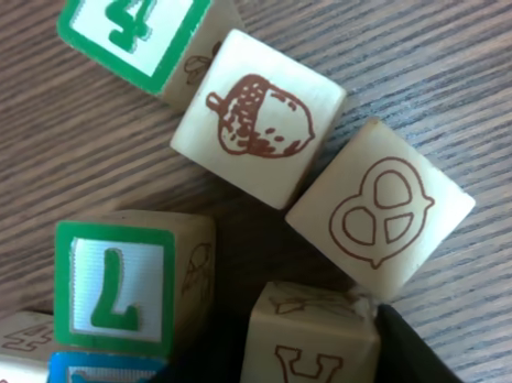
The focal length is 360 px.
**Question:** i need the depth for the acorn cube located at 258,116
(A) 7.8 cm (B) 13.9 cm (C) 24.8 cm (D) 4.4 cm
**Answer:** A

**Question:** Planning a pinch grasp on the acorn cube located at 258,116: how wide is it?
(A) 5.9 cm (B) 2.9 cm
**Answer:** B

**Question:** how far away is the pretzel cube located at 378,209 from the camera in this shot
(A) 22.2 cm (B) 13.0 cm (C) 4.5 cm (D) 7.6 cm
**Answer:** D

